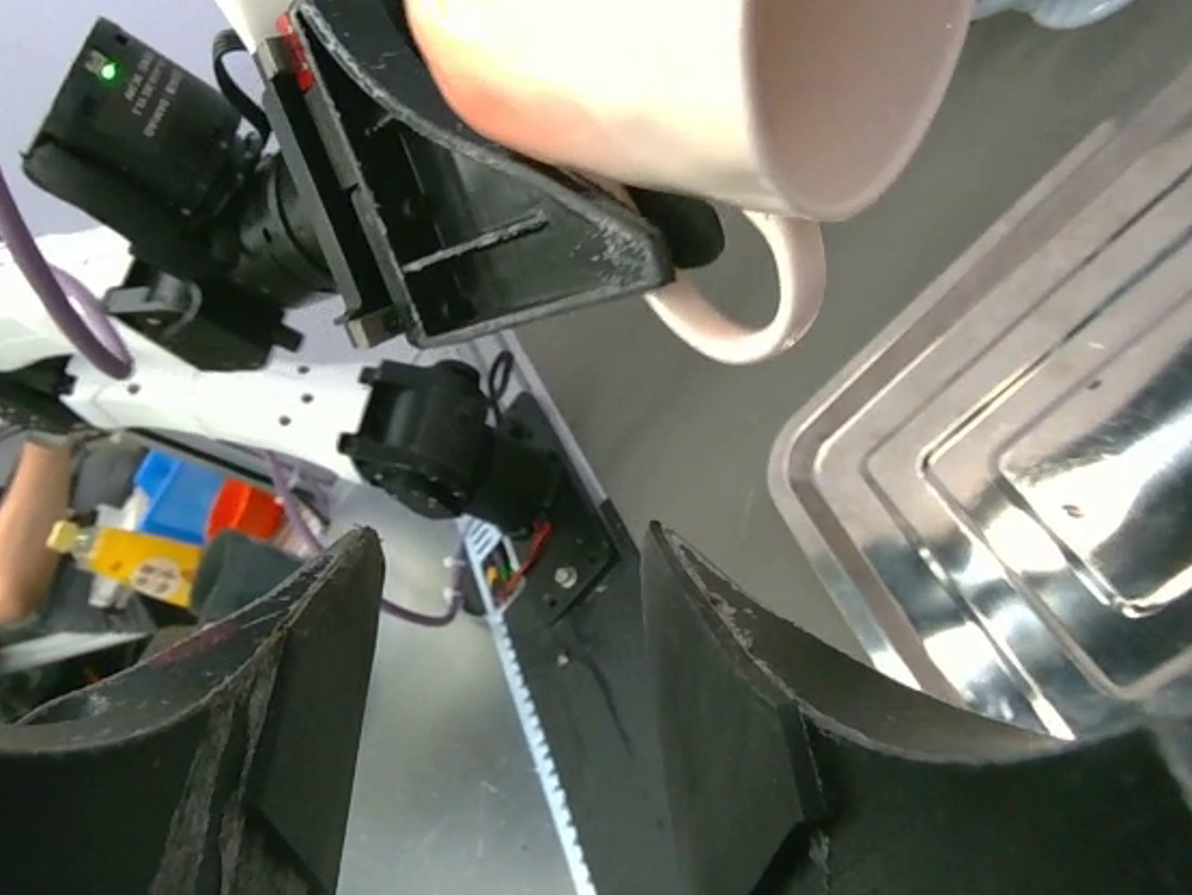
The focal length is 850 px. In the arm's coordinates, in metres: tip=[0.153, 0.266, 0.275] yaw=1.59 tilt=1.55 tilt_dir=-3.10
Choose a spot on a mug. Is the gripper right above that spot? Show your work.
Mug: pixel (751, 59)
Going straight down, the gripper lands at: (1087, 803)
Error right in the image ≈ 0.074 m (measured in the arm's xy plane; from this camera angle, the point appears left of the landing spot)
Error up in the image ≈ 0.044 m
Image right, in the arm's axes = (cos(yaw), sin(yaw)) = (cos(1.59), sin(1.59)) = (-0.019, 1.000)
Image up, in the arm's axes = (-sin(yaw), cos(yaw)) = (-1.000, -0.019)
Move = error right × image right + error up × image up = 0.074 × (-0.019, 1.000) + 0.044 × (-1.000, -0.019) = (-0.045, 0.073) m
New position = tip + move = (0.153, 0.266) + (-0.045, 0.073) = (0.108, 0.339) m
Distance to move = √((-0.045)² + 0.073²) = 0.086 m
Lined up (within 0.02 m)? 0.086 ≥ 0.02, so no
